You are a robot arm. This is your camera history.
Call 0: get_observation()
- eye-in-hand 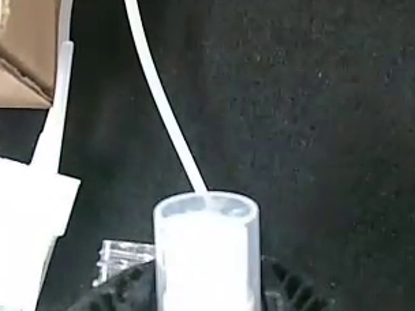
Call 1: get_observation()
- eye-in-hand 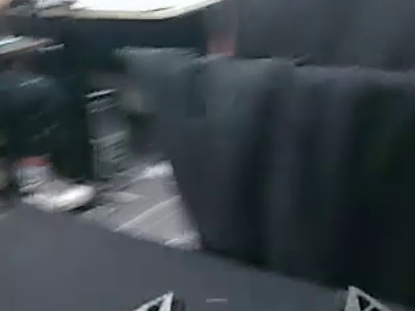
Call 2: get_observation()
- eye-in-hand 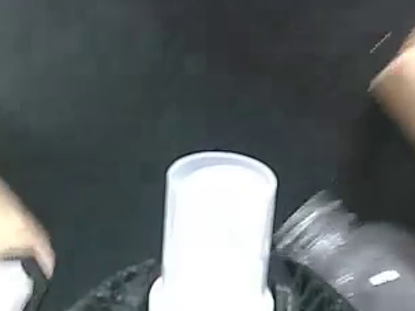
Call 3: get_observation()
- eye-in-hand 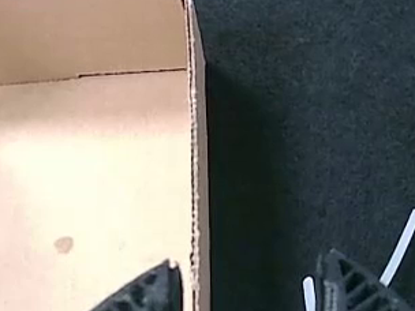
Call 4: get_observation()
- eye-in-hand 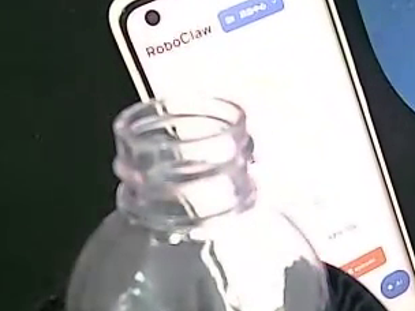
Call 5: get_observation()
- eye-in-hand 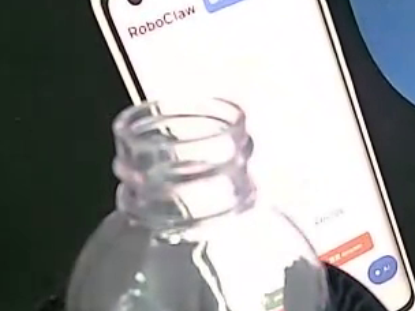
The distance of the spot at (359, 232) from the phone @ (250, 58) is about 79 mm.
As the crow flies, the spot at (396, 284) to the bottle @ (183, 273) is 159 mm.
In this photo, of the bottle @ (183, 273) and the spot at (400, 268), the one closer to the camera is the bottle @ (183, 273).
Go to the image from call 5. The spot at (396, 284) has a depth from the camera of 241 mm.
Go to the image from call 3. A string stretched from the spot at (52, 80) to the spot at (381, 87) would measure 127 mm.
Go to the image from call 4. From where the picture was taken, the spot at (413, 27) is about 224 mm away.
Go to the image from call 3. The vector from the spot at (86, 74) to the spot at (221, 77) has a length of 53 mm.
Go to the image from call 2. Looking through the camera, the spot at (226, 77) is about 209 mm away.
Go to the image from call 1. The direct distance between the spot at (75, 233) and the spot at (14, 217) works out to 90 mm.
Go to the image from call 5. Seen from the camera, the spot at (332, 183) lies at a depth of 229 mm.
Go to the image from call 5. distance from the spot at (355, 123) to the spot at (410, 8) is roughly 44 mm
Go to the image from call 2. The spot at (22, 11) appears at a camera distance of 216 mm.
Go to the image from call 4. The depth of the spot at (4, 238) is 210 mm.
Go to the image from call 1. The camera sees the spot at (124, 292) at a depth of 542 mm.
